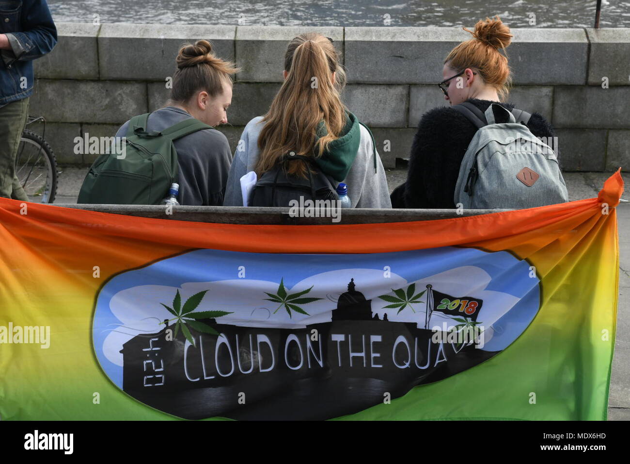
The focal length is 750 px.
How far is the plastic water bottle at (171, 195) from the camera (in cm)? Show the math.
Endpoints: (173, 183), (173, 205)
Actual size ≈ 9.9 cm
Apparent size = 205 − 183 = 22 px
Distance from the camera = focal length × actual size ÷ apparent size = 750 × 9.9 ÷ 22 = 337.5 cm
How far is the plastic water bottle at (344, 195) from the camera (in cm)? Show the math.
Endpoints: (340, 182), (346, 208)
Actual size ≈ 11.9 cm
Apparent size = √((346 − 340)² + (208 − 182)²) = 27 px
Distance from the camera = focal length × actual size ÷ apparent size = 750 × 11.9 ÷ 27 = 330.6 cm
